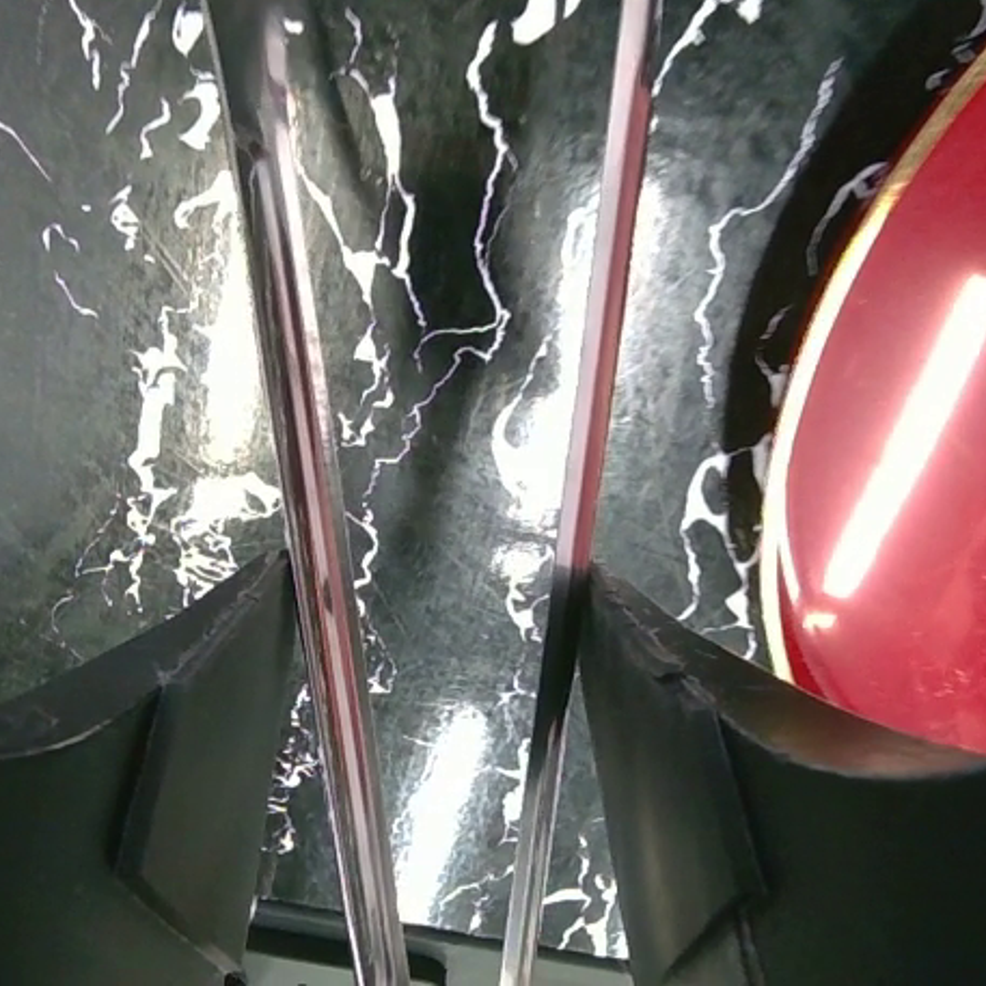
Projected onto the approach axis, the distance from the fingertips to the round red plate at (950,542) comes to 5.1 cm.
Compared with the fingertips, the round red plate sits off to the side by 13.8 cm right.
